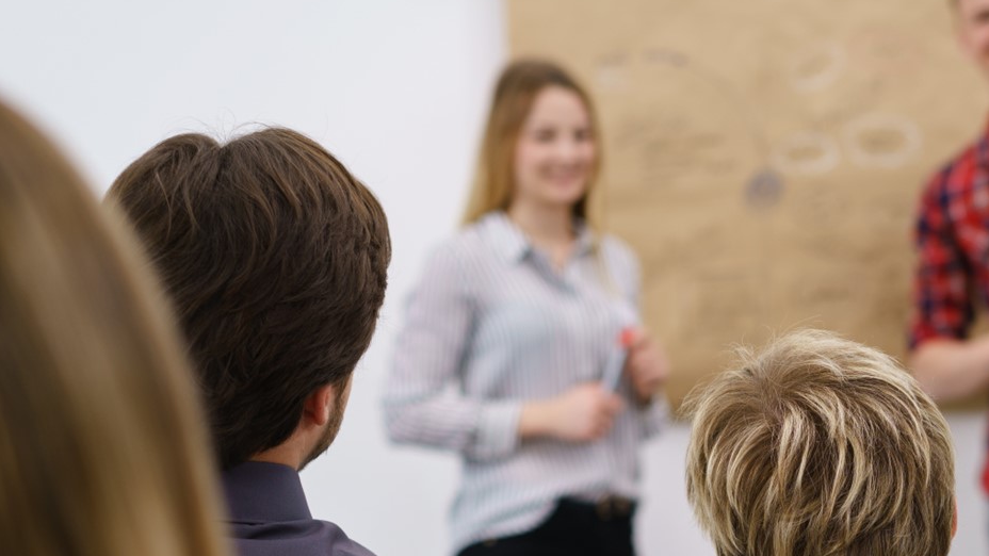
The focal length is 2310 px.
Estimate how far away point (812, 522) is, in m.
2.399
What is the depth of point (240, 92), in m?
4.161
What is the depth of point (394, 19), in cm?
410.3
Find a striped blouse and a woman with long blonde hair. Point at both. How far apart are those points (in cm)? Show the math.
Striped blouse: pixel (509, 365), depth ≈ 371.1 cm
Woman with long blonde hair: pixel (541, 422), depth ≈ 363.7 cm
Offset in the image plane ≈ 11.3 cm
Depth offset = 371.1 - 363.7 = 7.4 cm
Distance = √(offset in the image plane² + depth offset²) = √(11.3² + 7.4²) = 13.5 cm
